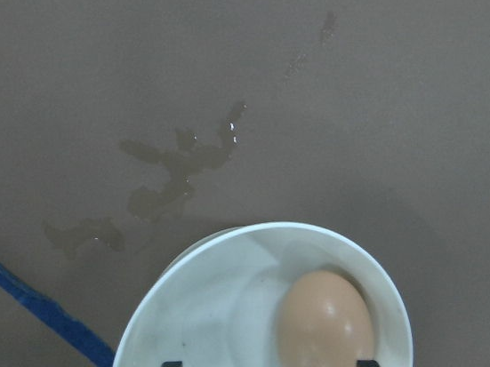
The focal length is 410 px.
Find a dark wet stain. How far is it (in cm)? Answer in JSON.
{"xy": [67, 240], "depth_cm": 17.9}
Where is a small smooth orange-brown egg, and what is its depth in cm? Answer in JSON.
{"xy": [324, 318], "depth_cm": 17.7}
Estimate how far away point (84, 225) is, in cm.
18.1
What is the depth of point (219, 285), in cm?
19.5
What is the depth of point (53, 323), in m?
0.180
